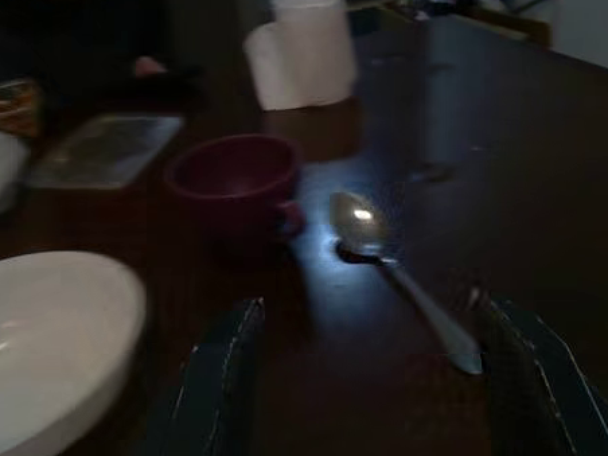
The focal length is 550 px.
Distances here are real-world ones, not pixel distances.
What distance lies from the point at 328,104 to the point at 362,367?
0.402 metres

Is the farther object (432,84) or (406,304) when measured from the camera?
(432,84)

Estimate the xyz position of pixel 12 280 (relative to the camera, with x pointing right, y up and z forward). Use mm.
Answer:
(-183, -33, 348)

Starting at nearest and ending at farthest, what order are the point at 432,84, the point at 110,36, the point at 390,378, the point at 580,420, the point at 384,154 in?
1. the point at 580,420
2. the point at 390,378
3. the point at 384,154
4. the point at 432,84
5. the point at 110,36

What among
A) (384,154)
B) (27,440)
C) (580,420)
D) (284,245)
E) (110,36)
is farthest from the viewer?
(110,36)

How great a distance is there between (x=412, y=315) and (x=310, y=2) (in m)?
0.408

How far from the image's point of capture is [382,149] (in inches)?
20.80

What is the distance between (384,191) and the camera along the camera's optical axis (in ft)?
1.518

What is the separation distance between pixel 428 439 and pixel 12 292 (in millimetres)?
266

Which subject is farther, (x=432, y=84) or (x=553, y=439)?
(x=432, y=84)

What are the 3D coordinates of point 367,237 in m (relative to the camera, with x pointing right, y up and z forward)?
(0.046, -0.007, 0.386)

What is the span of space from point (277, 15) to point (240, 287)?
1.176 ft

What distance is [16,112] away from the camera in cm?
62.4

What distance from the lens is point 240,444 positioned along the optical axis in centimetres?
8.2

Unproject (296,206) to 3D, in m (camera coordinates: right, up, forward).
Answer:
(-0.005, 0.014, 0.363)

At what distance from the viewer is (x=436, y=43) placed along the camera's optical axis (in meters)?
0.785

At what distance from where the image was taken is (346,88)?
2.116 ft

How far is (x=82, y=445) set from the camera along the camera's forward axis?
0.927ft

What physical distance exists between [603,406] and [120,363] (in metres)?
0.241

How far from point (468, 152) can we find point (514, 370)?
0.445 metres

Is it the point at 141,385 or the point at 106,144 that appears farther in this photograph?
the point at 106,144

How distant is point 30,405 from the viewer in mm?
302

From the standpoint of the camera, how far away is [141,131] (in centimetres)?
63.2
